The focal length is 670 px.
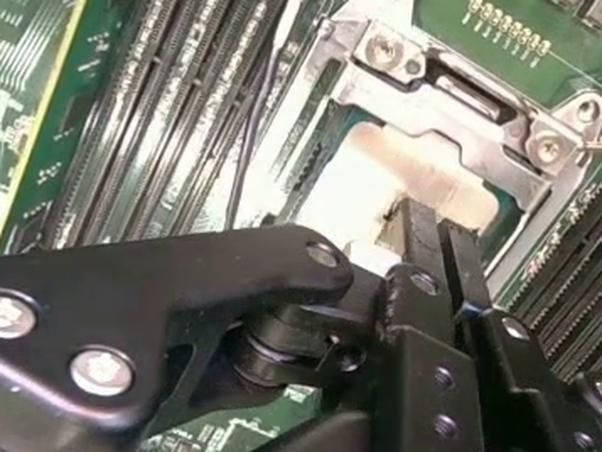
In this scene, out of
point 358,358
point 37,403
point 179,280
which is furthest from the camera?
point 358,358

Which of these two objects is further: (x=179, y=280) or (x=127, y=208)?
(x=127, y=208)

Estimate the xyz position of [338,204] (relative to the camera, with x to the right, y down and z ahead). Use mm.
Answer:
(10, -5, 170)

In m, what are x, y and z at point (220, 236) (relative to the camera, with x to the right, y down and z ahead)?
(-0.012, 0.002, 0.104)

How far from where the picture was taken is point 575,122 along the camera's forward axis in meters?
0.16

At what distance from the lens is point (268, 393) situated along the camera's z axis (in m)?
0.11

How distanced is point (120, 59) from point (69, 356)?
112 millimetres

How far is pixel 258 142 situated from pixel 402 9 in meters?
0.05

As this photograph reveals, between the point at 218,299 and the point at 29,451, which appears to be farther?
the point at 218,299

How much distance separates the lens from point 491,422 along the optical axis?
0.342 ft

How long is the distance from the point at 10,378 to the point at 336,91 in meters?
0.11

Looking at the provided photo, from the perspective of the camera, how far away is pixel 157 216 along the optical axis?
182mm

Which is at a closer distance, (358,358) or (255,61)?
(358,358)

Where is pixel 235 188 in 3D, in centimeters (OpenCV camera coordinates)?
(-1.7, -1.0, 17.8)

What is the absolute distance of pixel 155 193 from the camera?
180 millimetres

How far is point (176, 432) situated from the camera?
215mm

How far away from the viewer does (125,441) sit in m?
0.07

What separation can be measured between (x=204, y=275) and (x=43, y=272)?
2.2cm

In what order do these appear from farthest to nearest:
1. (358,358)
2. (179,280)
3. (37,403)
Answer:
(358,358), (179,280), (37,403)

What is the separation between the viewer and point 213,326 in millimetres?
94

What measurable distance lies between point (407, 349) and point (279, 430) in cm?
12.9

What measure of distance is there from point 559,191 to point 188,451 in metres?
0.14

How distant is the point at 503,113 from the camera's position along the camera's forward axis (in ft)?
0.53
